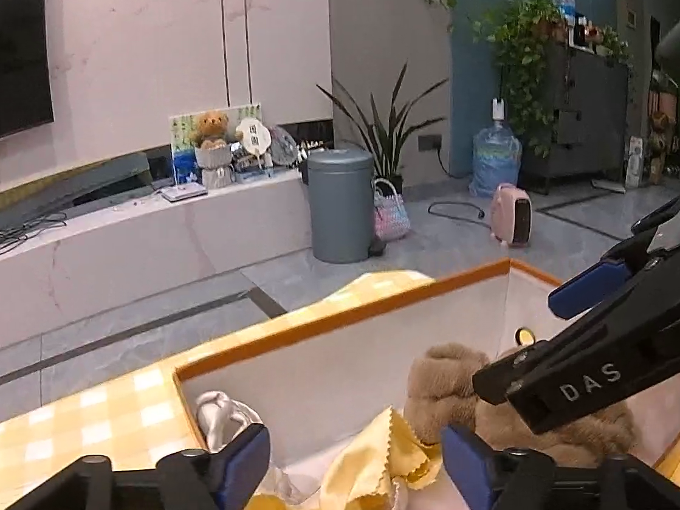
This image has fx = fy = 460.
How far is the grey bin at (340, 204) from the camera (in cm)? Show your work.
Physical size ≈ 23.0 cm
Edges: (309, 206), (373, 204)
Size in the image = sqrt((373 - 309)^2 + (206 - 204)^2) = 64 px
Depth = focal length * physical size / size in the image = 460 * 23.0 / 64 = 165.3 cm
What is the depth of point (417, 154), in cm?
222.1
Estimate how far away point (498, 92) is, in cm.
229.2
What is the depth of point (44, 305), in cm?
124.6
